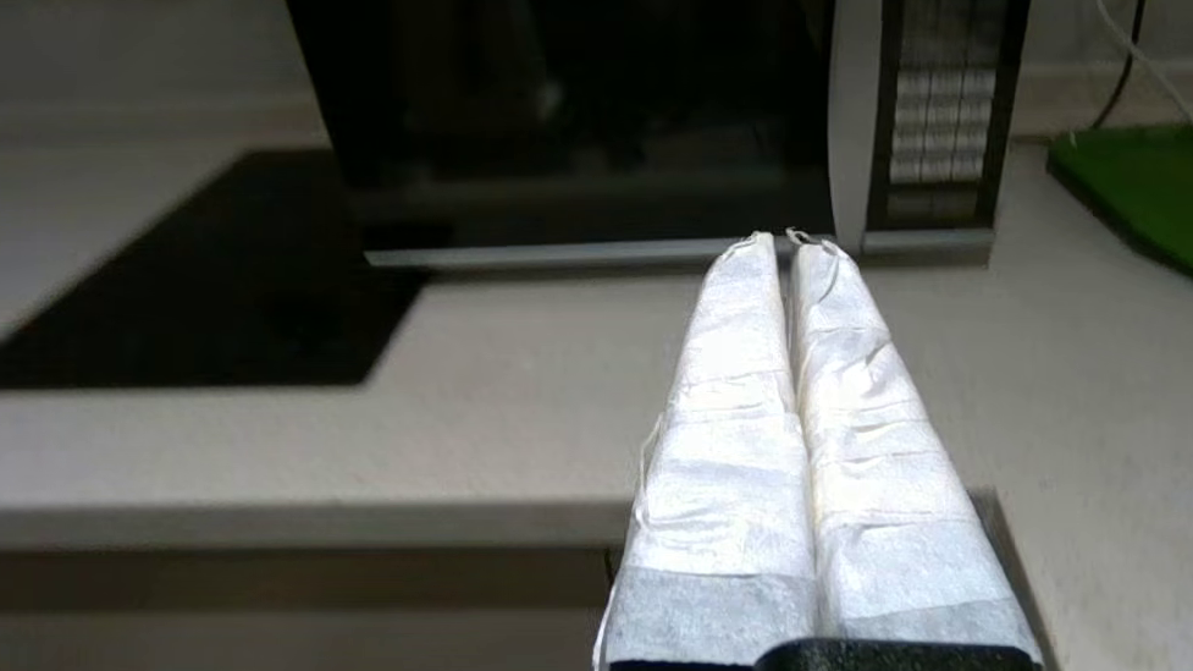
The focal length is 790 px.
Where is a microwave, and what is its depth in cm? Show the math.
Pixel: (656, 58)
Endpoints: (306, 69), (1018, 60)
Apparent span = √((1018 - 306)² + (69 - 60)²) = 712 px
Real span ≈ 47.4 cm
Distance from the camera = focal length × real span / apparent span = 790 × 47.4 / 712 = 52.6 cm
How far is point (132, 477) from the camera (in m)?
0.47
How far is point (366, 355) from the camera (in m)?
0.55
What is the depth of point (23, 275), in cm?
67.9
